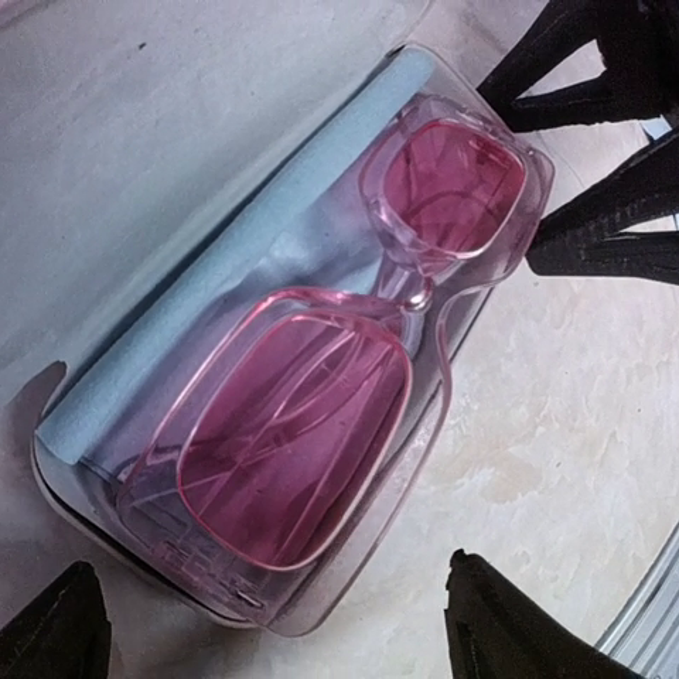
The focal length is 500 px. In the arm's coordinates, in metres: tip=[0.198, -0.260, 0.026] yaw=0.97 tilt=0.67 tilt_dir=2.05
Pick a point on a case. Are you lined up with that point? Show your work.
Case: at (214, 215)
Spot straight below the gripper: (276, 587)
Offset right in the picture ≈ -0.012 m
Offset up in the picture ≈ 0.076 m
Picture right, in the arm's axes = (cos(yaw), sin(yaw)) = (cos(0.97), sin(0.97)) = (0.565, 0.825)
Picture up, in the arm's axes = (-sin(yaw), cos(yaw)) = (-0.825, 0.565)
Move = offset right × picture right + offset up × picture up = -0.012 × (0.565, 0.825) + 0.076 × (-0.825, 0.565) = (-0.069, 0.033) m
New position = tip + move = (0.198, -0.260) + (-0.069, 0.033) = (0.129, -0.227) m
Distance to move = √((-0.069)² + 0.033²) = 0.076 m
Lined up (within 0.02 m)? 0.076 ≥ 0.02, so no
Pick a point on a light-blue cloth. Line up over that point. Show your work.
Light-blue cloth: at (101, 399)
Spot straight below the gripper: (276, 587)
Offset right in the picture ≈ -0.034 m
Offset up in the picture ≈ 0.040 m
Picture right, in the arm's axes = (cos(yaw), sin(yaw)) = (cos(0.97), sin(0.97)) = (0.565, 0.825)
Picture up, in the arm's axes = (-sin(yaw), cos(yaw)) = (-0.825, 0.565)
Move = offset right × picture right + offset up × picture up = -0.034 × (0.565, 0.825) + 0.040 × (-0.825, 0.565) = (-0.052, -0.005) m
New position = tip + move = (0.198, -0.260) + (-0.052, -0.005) = (0.146, -0.265) m
Distance to move = √((-0.052)² + (-0.005)²) = 0.052 m
Lined up before moving (within 0.02 m)? 0.052 ≥ 0.02, so no
